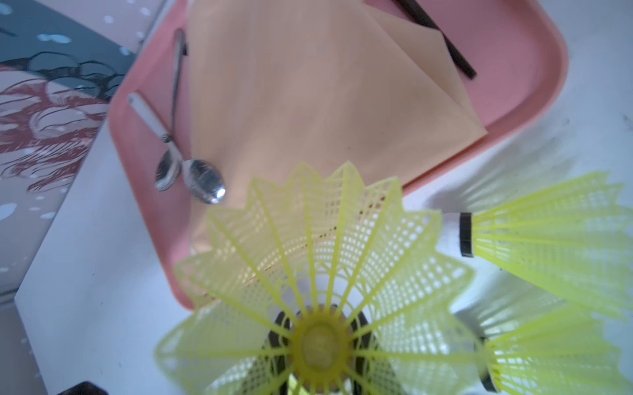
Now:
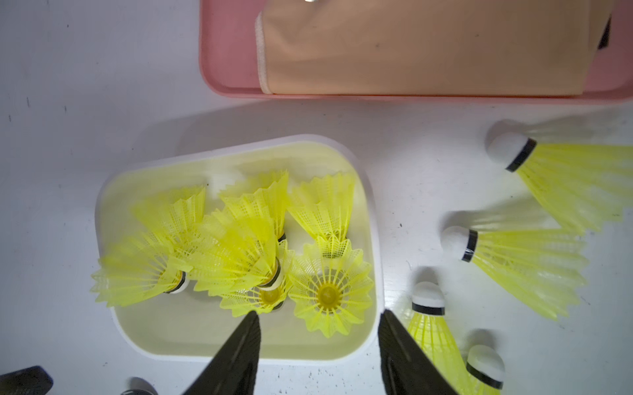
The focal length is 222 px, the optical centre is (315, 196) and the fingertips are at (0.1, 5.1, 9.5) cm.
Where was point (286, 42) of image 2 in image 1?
[212, 248]
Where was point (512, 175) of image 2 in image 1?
[475, 259]
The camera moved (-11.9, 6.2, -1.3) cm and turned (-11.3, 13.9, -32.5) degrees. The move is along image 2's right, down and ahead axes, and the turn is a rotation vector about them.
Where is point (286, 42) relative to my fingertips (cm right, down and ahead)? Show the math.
Match in image 1: (212, 248)
Lens distortion: small
With the camera's turn undone = (212, 248) rotated by (11.3, -13.9, 32.5) degrees = (138, 120)
Parallax in x = 138 − 286 = -148 px
Pixels from centre = 138 − 315 = -177 px
Depth = (focal length × move right − pixels from centre × move ahead) ÷ parallax = (222 × (-11.9) − (-177) × (-1.3)) ÷ (-148) = (-2641.8 − 230.1) ÷ (-148) = -2871.9 ÷ (-148) = 19.4 cm
Right of the camera ≈ -2.6 cm
Down from the camera ≈ -12.5 cm
Offset = (right, down, depth) − fingertips = (-2.6, -12.5, 19.4) − (0.1, 5.1, 9.5) = (-2.7, -17.6, 9.9) cm
Between the fingers? no
